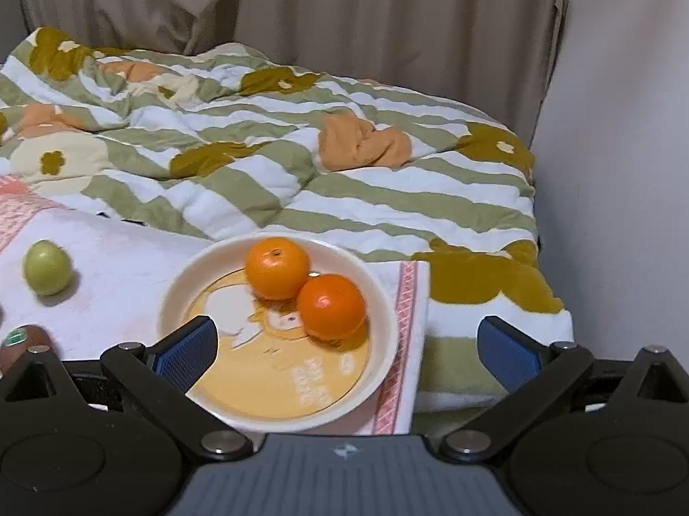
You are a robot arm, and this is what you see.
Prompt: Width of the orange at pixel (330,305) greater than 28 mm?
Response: yep

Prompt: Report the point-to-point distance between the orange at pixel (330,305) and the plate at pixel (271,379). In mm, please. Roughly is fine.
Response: 77 mm

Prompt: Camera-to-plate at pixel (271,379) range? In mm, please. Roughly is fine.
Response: 314 mm

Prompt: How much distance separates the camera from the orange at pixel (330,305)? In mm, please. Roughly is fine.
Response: 329 mm

